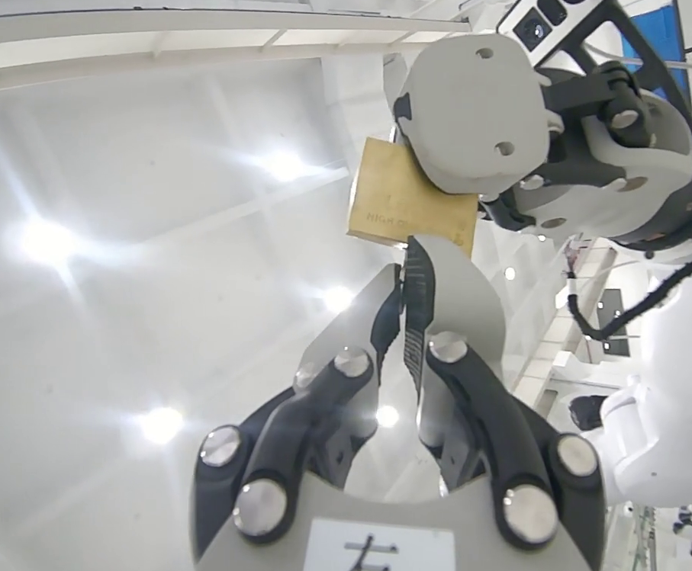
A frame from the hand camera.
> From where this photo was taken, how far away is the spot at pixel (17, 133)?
Around 7.4 ft.
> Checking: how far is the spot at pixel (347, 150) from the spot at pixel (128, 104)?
Around 6.2 ft.
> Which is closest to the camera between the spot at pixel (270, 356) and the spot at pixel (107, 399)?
The spot at pixel (107, 399).
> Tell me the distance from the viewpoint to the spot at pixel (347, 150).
Around 11.9 ft.
